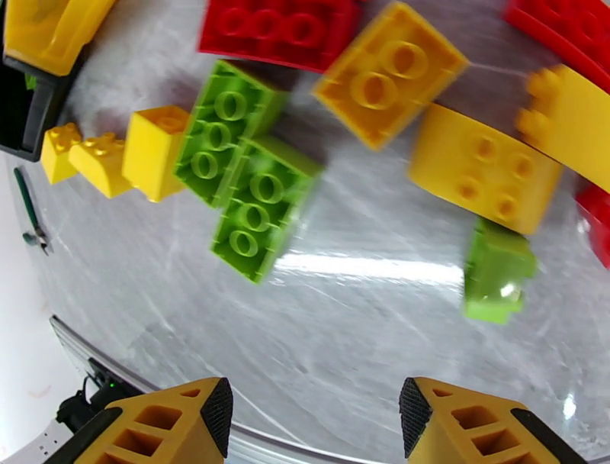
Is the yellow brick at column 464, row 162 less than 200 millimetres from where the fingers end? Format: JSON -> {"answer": true}
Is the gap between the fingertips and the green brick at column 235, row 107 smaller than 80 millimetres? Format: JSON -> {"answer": false}
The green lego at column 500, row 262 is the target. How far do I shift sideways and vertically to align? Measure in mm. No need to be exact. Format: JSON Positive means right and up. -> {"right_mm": 63, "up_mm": 31}
